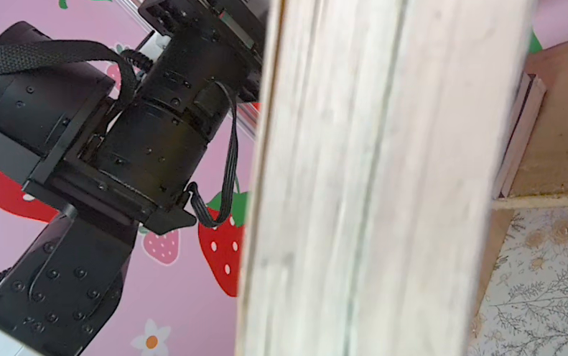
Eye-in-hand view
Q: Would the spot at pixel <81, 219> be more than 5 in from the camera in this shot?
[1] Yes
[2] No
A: [1] Yes
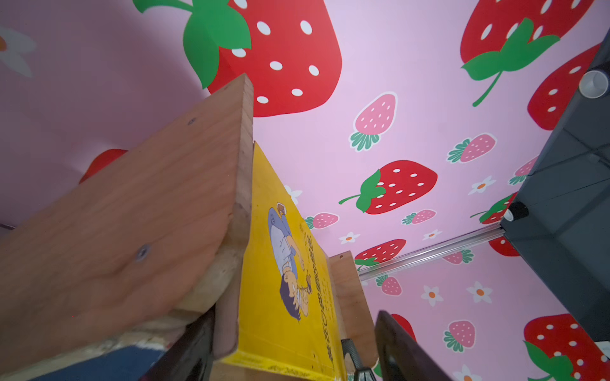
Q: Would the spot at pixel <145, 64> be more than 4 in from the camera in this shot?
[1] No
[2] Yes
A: [2] Yes
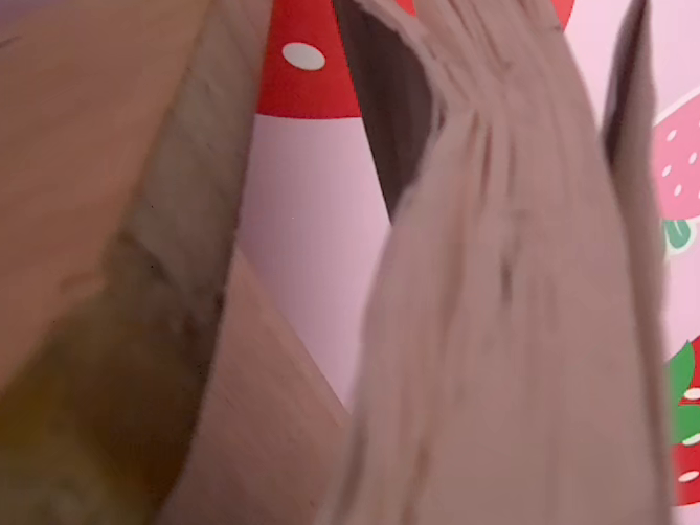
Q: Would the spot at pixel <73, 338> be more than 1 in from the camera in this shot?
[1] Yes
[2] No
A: [1] Yes
